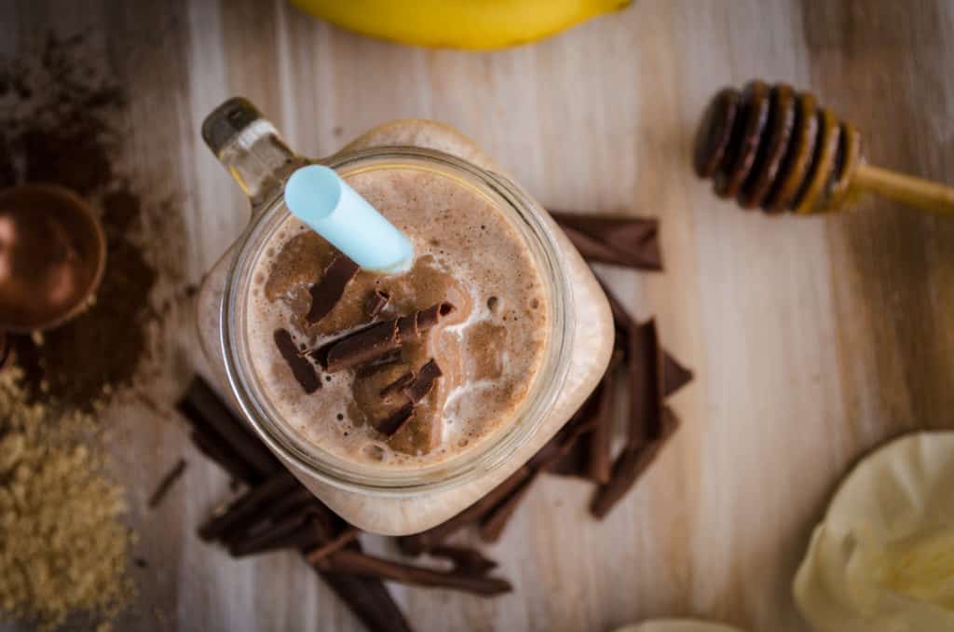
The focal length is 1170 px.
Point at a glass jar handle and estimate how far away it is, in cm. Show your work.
Pixel: (250, 150)
Edges: (219, 106), (280, 193)
Size in pixels = sqrt((280 - 219)^2 + (193 - 106)^2) = 106 px
True size ≈ 2.4 cm
Depth = focal length * true size / size in pixels = 1170 * 2.4 / 106 = 26.5 cm
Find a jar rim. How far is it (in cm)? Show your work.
Pixel: (454, 464)
Edges: (253, 427), (557, 246)
Size in pixels = sqrt((557 - 253)^2 + (427 - 246)^2) = 354 px
True size ≈ 7.6 cm
Depth = focal length * true size / size in pixels = 1170 * 7.6 / 354 = 25.1 cm
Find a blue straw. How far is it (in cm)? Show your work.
Pixel: (347, 220)
Edges: (291, 175), (409, 267)
Size in pixels = sqrt((409 - 291)^2 + (267 - 175)^2) = 150 px
True size ≈ 2.7 cm
Depth = focal length * true size / size in pixels = 1170 * 2.7 / 150 = 21.1 cm
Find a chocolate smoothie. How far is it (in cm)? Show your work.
Pixel: (419, 320)
Edges: (267, 391), (533, 263)
Size in pixels = sqrt((533 - 267)^2 + (391 - 263)^2) = 295 px
True size ≈ 6.3 cm
Depth = focal length * true size / size in pixels = 1170 * 6.3 / 295 = 25.0 cm
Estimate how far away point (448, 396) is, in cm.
24.7
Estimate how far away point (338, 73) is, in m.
0.335
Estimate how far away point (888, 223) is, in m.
0.334
